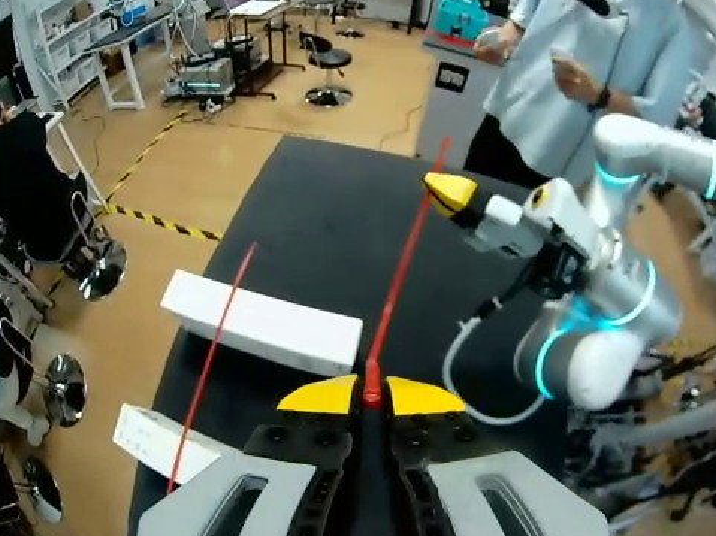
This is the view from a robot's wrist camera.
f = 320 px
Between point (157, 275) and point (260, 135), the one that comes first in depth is point (157, 275).
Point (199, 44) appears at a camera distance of 1.9 metres.
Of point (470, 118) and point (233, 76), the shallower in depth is point (470, 118).
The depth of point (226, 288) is 0.4 metres.
